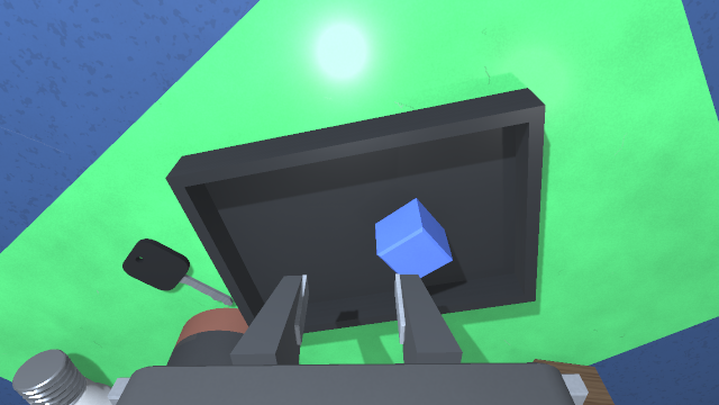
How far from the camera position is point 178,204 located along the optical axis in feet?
0.606

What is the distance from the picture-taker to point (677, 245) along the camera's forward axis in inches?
7.86

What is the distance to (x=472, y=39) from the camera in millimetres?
145

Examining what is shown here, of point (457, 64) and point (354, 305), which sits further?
point (354, 305)

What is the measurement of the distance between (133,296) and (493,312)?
0.644ft

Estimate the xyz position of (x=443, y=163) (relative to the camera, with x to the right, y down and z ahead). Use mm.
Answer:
(35, -16, 170)

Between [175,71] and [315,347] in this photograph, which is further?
[315,347]

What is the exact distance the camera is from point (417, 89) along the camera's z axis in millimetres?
155

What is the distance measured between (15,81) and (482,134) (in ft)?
0.588

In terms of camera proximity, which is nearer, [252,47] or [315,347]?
[252,47]

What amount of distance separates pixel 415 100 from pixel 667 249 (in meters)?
0.151

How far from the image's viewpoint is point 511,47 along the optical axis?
14.7 cm

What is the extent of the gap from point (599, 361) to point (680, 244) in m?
0.096

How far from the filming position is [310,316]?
21.0cm

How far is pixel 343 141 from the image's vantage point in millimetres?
150

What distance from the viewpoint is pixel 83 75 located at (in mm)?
152

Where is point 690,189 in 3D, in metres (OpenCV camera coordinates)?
(0.147, -0.006, 0.181)
